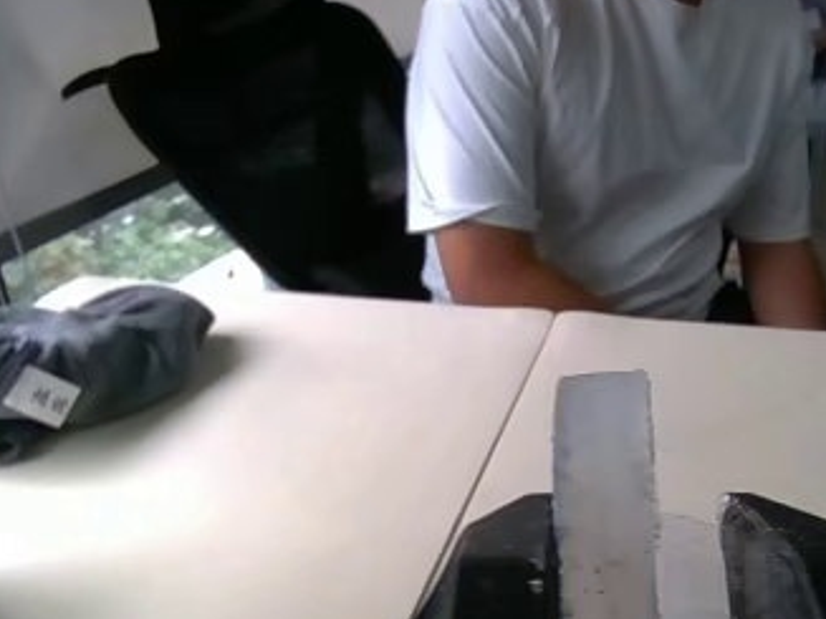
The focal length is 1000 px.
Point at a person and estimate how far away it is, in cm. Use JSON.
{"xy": [607, 99], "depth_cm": 90.7}
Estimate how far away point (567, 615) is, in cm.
9.3
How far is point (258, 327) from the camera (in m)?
0.683
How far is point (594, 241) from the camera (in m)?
0.973
